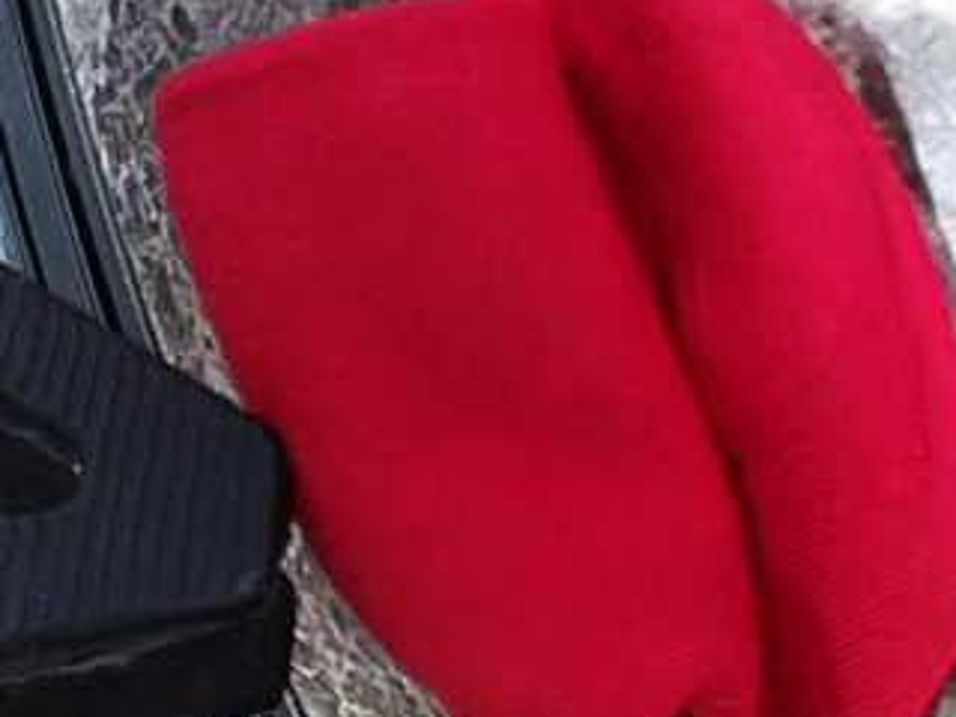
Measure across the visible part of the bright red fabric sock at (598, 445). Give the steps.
Physical size ≈ 5.0 cm
Endpoints: (328, 571), (938, 288)
Size in pixels = √((938 - 328)² + (571 - 288)²) = 672 px
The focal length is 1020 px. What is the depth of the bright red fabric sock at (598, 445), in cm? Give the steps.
Distance from the camera = focal length × physical size / size in pixels = 1020 × 5.0 / 672 = 7.6 cm
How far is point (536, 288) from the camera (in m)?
0.073
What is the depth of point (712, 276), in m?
0.073
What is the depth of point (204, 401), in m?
0.074
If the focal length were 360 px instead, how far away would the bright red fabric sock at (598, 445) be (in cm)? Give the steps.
Distance from the camera = focal length × physical size / size in pixels = 360 × 5.0 / 672 = 2.7 cm
